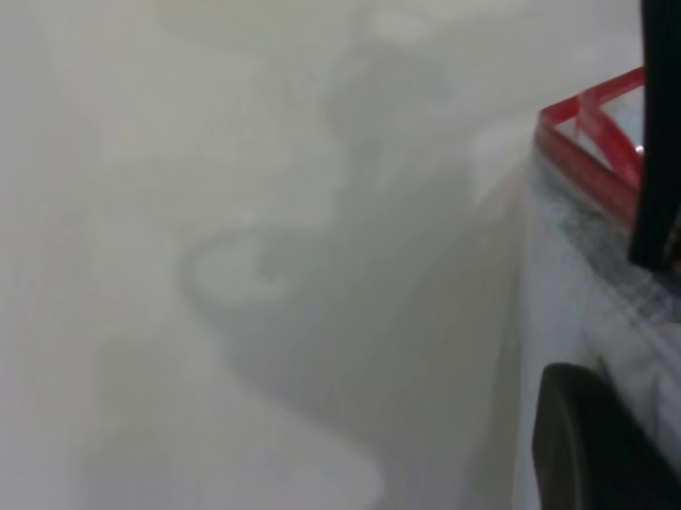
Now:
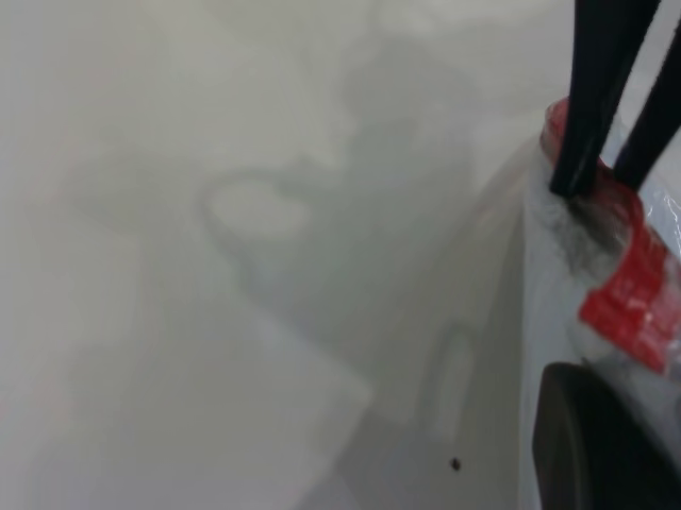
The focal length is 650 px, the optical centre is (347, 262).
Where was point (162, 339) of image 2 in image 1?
[166, 422]
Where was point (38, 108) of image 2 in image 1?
[15, 190]
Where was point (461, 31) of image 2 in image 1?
[445, 34]
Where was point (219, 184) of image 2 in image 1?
[208, 243]
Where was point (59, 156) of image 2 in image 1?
[41, 239]
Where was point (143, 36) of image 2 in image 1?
[113, 94]
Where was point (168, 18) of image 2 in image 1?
[137, 70]
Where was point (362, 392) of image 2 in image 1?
[381, 452]
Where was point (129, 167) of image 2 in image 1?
[113, 239]
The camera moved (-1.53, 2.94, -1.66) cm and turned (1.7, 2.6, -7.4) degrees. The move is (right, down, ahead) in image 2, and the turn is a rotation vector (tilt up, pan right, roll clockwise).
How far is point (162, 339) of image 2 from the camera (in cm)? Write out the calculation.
Same point in image 1: (166, 422)
Lens distortion: small
With the camera's turn undone = (166, 422) rotated by (-1.7, -2.6, 7.4) degrees = (111, 418)
Shift in y = 418 − 339 = 79 px
Pixels from centre = 418 − 262 = 156 px
Depth = (focal length × move down − pixels from centre × move ahead) / shift = (650 × 2.94 − 156 × (-1.66)) / 79 = (1911 − (-258.96)) / 79 = 2169.96 / 79 = 27.5 cm
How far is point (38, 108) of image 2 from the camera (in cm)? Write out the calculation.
Same point in image 1: (15, 190)
Lens distortion: small
With the camera's turn undone = (15, 190) rotated by (-1.7, -2.6, 7.4) degrees = (-10, 163)
Shift in y = 163 − 108 = 55 px
Pixels from centre = 163 − 262 = -99 px
Depth = (focal length × move down − pixels from centre × move ahead) / shift = (650 × 2.94 − (-99) × (-1.66)) / 55 = (1911 − 164.34) / 55 = 1746.66 / 55 = 31.8 cm
